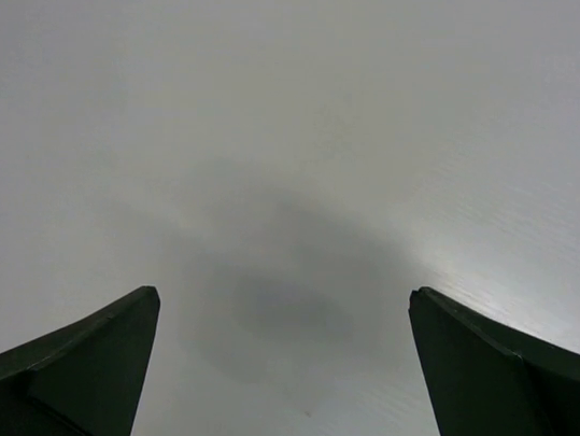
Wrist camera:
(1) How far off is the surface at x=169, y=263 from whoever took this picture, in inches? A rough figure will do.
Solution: 13 inches
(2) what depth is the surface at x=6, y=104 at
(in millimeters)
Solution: 375 millimeters
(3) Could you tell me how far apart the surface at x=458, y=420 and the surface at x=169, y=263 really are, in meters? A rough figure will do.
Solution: 0.26 meters
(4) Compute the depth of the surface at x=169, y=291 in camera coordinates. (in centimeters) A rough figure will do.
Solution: 32 centimeters
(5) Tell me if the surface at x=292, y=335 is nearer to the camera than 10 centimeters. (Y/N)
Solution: N
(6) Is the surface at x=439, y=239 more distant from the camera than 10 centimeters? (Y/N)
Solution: Y
